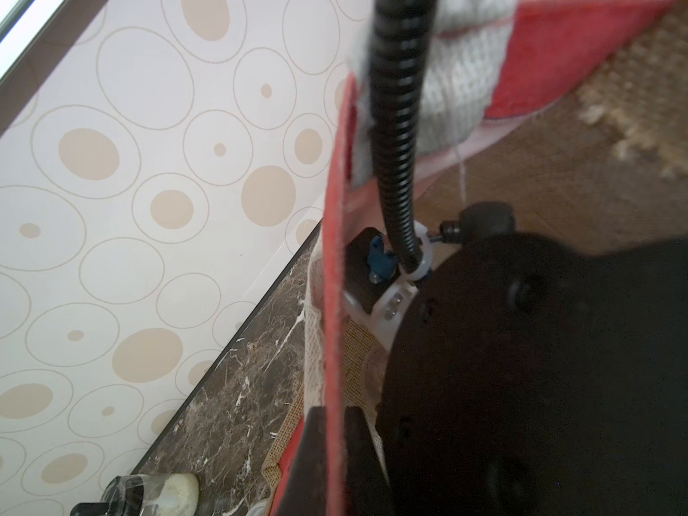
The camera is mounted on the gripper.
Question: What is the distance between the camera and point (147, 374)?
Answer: Approx. 0.504 m

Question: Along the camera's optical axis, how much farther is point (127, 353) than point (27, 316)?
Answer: Approx. 0.101 m

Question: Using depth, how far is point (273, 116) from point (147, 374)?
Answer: Approx. 0.475 m

